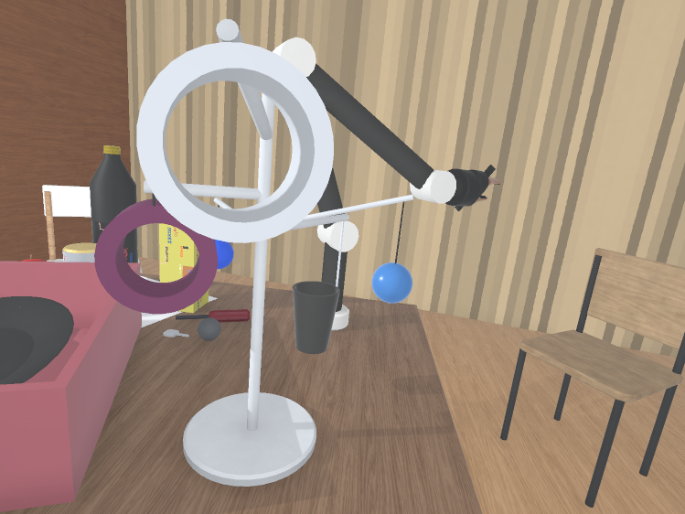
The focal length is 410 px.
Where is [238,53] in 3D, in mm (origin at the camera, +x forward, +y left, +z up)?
(196, 50, 98)

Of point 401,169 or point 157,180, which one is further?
point 401,169

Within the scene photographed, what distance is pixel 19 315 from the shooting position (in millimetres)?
559

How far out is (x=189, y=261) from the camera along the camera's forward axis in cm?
79.6

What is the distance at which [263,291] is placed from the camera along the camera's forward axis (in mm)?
439

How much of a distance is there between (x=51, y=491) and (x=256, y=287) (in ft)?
0.853

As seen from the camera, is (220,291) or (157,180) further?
(220,291)

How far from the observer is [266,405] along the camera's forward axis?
0.528 m

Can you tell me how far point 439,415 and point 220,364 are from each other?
339mm

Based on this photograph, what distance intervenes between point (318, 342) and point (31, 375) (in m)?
0.331

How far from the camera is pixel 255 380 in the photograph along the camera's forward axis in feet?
1.513

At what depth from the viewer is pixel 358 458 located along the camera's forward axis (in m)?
0.471

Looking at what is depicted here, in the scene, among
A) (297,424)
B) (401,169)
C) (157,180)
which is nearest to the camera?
(157,180)

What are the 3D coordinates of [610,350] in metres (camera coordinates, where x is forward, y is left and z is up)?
(1.698, -1.108, -0.388)

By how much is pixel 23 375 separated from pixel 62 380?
154mm

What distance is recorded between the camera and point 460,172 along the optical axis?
31.93 inches

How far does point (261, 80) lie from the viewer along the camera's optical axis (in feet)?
0.723
